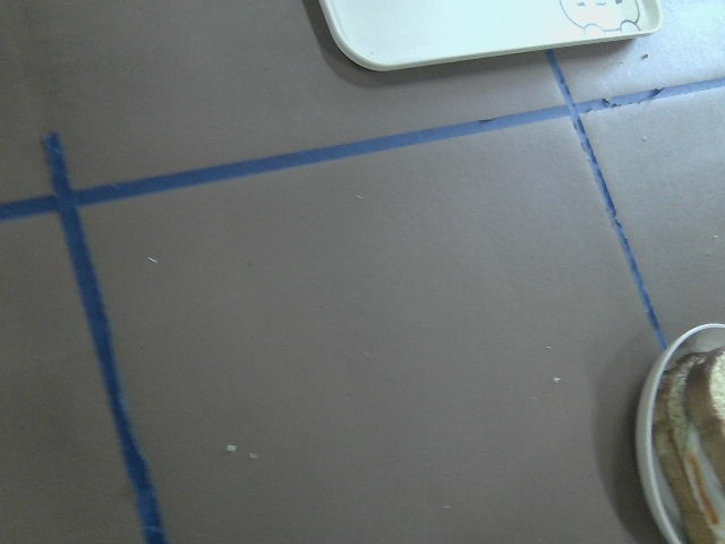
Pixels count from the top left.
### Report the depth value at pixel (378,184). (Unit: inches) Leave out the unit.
14.5

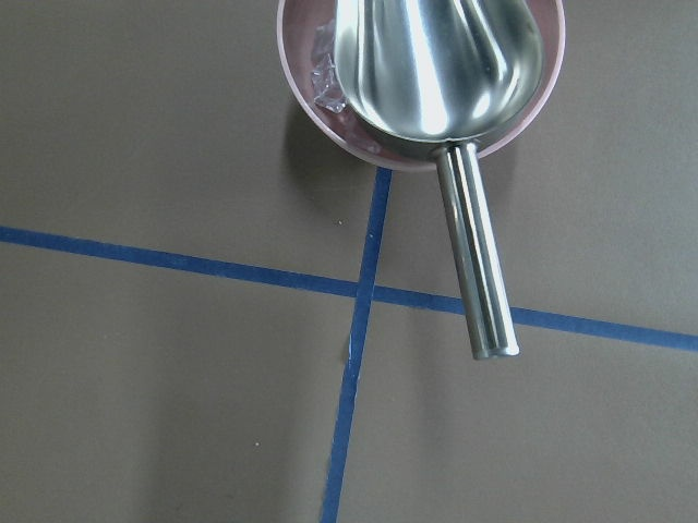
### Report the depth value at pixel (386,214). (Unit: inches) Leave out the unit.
12.8

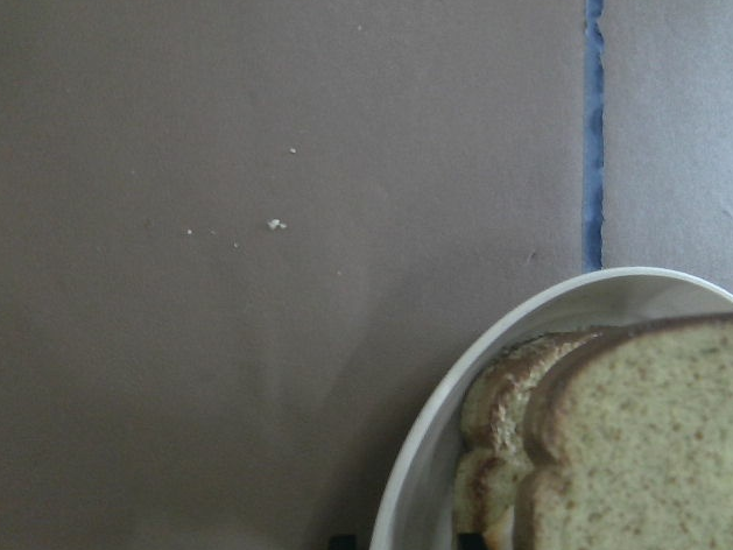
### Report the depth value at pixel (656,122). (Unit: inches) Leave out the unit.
9.0

